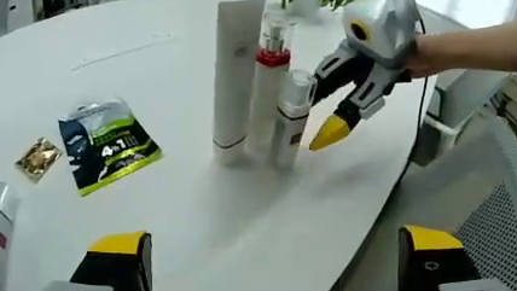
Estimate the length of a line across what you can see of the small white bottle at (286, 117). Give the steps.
Real size ≈ 3.0 cm
Edges: (277, 115), (305, 123)
Size in the image = sqrt((305 - 277)^2 + (123 - 115)^2) = 29 px
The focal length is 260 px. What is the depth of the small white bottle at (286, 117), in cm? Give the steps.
Depth = focal length * real size / size in the image = 260 * 3.0 / 29 = 26.9 cm
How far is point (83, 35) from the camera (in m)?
0.55
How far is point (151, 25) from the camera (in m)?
0.65
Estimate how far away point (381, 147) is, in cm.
38.3
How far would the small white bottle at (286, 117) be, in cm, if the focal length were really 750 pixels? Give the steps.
Depth = focal length * real size / size in the image = 750 * 3.0 / 29 = 77.6 cm
